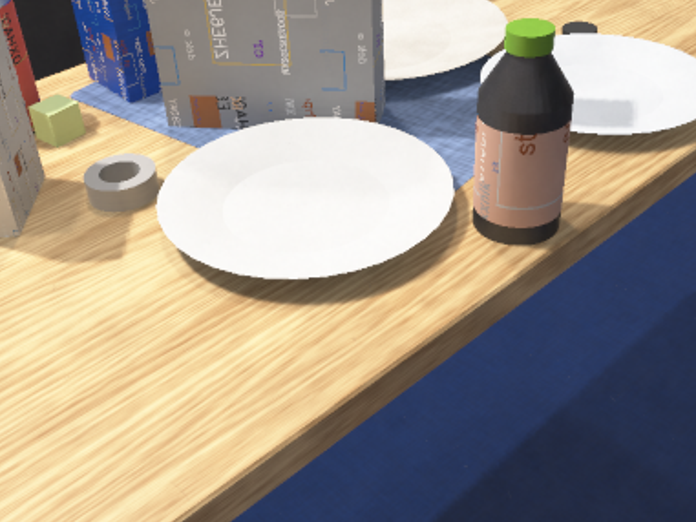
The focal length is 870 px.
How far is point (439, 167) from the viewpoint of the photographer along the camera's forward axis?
64.6 cm

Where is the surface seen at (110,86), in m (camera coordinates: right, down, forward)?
(-0.226, -0.166, 0.814)

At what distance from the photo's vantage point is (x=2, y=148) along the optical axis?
605mm

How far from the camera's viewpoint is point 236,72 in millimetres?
710

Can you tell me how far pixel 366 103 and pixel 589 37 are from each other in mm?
258

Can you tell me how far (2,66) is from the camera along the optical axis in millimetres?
615

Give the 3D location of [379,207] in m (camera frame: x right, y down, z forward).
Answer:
(0.023, -0.039, 0.631)

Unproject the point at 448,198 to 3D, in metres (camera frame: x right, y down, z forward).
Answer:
(0.070, -0.044, 0.610)

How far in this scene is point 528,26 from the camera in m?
0.53

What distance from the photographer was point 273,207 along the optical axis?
2.091ft

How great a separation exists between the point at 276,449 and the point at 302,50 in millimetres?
351

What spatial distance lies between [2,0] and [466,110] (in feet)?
1.31

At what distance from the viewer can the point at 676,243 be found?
200.4 centimetres

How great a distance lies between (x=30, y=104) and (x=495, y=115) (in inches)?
16.61

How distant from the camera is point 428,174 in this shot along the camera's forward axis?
25.34 inches

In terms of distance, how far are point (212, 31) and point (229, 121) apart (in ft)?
0.27

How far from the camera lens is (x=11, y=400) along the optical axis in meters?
0.50
